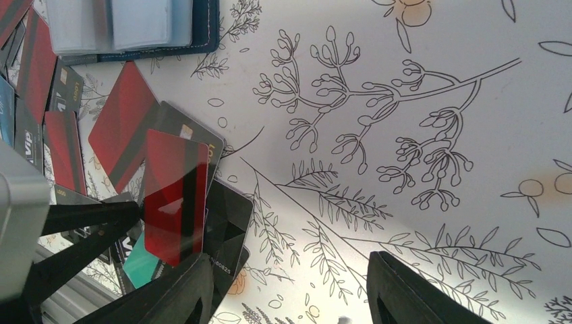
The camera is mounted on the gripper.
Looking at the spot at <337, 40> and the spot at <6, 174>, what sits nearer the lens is the spot at <6, 174>.
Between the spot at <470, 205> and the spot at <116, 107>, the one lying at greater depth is the spot at <116, 107>.
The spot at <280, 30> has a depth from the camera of 129 mm.
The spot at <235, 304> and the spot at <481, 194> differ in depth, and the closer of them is the spot at <481, 194>.
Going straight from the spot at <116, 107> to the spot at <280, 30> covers 137 mm.
